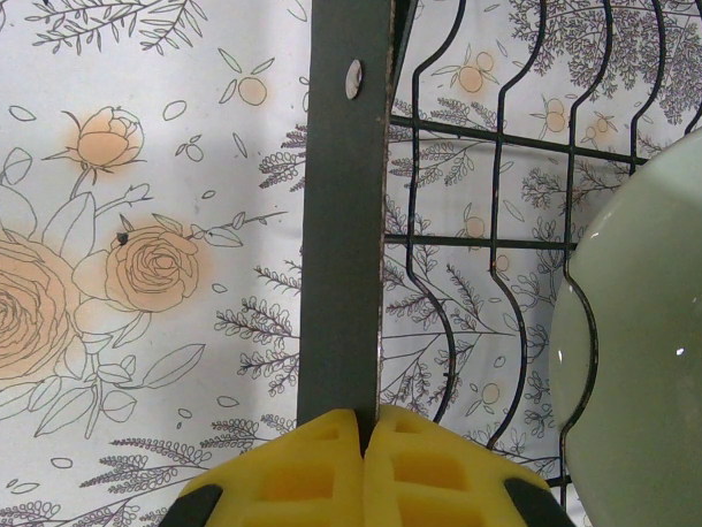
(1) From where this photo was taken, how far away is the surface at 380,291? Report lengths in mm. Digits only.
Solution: 89
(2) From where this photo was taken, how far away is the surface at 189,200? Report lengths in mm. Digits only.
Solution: 140
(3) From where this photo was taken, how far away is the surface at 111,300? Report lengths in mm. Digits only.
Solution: 132
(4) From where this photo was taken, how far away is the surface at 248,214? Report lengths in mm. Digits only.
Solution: 147
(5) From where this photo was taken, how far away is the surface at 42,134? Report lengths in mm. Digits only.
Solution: 125
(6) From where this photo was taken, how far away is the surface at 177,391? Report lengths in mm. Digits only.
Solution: 139
